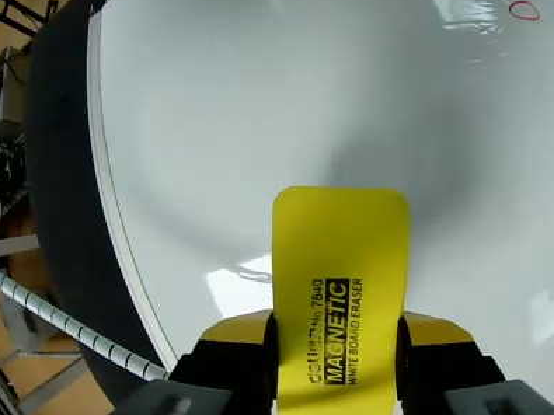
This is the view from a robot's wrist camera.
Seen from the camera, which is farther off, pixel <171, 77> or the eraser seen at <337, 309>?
pixel <171, 77>
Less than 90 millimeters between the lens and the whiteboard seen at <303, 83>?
no
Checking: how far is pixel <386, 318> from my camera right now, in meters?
0.088 meters
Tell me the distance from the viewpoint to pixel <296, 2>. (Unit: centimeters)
17.5 centimeters
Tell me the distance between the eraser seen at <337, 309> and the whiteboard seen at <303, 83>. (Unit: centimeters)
14.2 centimeters
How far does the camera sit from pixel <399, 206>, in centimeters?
9.2 centimeters
